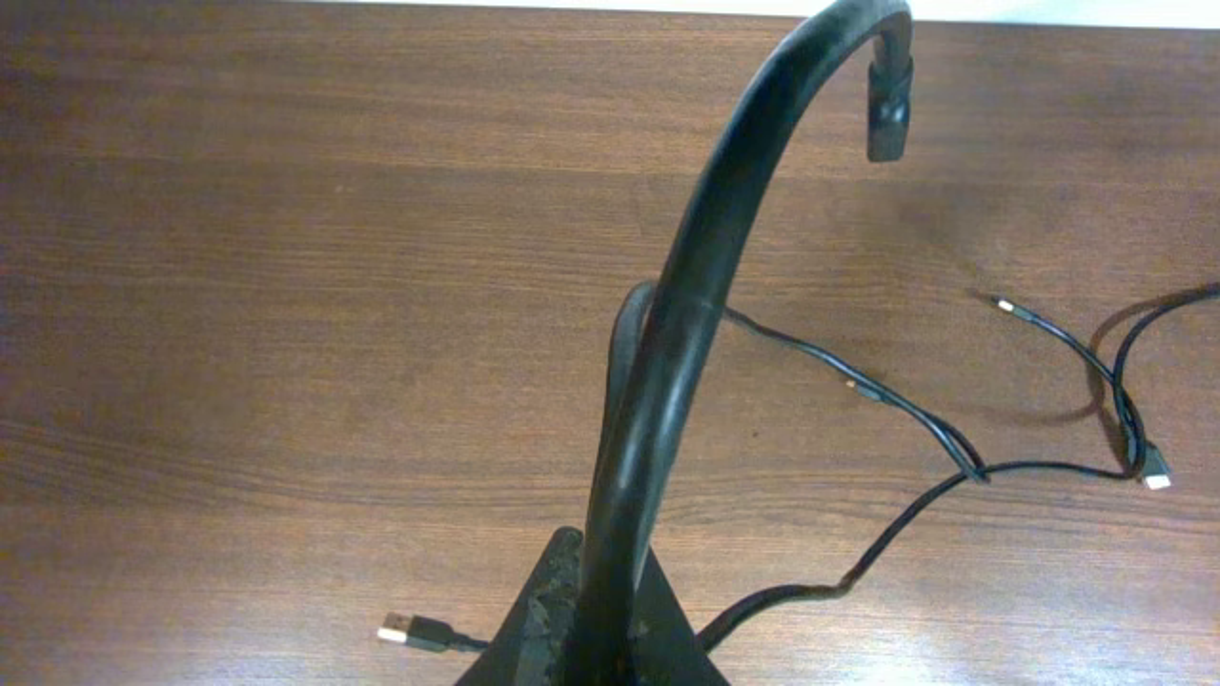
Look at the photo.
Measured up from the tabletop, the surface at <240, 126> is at 0cm.
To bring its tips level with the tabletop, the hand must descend 37cm.
